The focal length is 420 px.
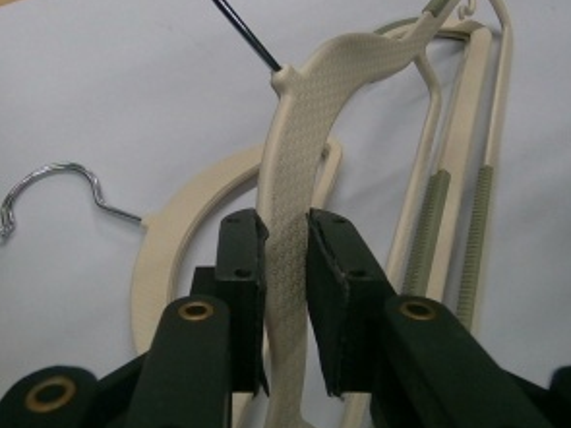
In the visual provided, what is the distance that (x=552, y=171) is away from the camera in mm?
228

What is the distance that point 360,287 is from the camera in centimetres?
7.5

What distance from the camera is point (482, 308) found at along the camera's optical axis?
0.186 m

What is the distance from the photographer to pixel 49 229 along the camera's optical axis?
197mm

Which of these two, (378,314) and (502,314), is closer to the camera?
(378,314)

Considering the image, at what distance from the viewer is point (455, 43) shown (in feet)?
0.927

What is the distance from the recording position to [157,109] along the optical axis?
0.796ft

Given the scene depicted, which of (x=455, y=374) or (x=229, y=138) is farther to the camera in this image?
(x=229, y=138)

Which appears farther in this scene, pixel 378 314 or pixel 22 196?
pixel 22 196

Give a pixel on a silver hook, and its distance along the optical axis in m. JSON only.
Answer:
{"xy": [59, 167], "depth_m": 0.217}

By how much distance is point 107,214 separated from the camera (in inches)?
7.99

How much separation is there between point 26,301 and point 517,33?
32.8 centimetres

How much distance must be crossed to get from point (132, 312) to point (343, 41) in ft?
0.437

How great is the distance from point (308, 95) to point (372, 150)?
13.8cm

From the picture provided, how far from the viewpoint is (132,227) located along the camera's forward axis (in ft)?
0.655

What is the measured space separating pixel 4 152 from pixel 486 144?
0.266m

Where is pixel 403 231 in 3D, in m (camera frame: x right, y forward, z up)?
(0.055, 0.205, -0.008)

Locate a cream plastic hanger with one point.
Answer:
(291, 171)

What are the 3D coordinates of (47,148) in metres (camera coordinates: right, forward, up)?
(-0.135, 0.224, 0.037)
